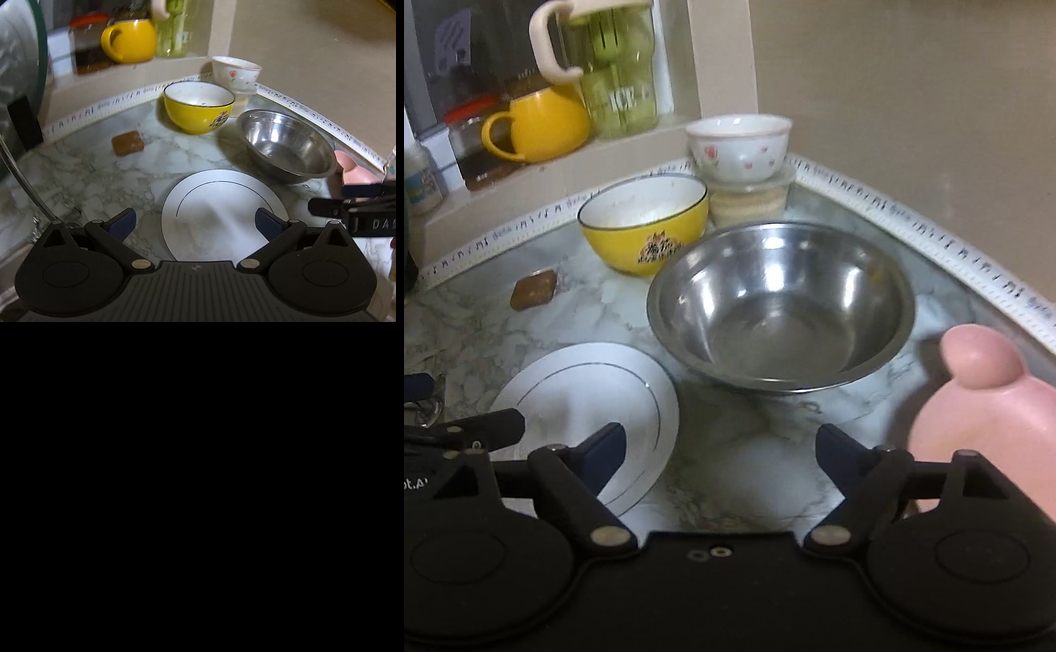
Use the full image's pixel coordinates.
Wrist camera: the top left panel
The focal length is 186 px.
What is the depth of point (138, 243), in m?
0.19
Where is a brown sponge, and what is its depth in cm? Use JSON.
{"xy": [127, 143], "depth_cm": 29.0}
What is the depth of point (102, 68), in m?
0.26
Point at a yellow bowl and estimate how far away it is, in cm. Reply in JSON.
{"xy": [198, 106], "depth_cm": 27.1}
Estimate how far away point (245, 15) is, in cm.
33.2
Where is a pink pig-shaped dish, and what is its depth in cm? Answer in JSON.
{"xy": [351, 168], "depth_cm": 29.3}
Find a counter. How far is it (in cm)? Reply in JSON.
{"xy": [74, 158], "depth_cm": 26.4}
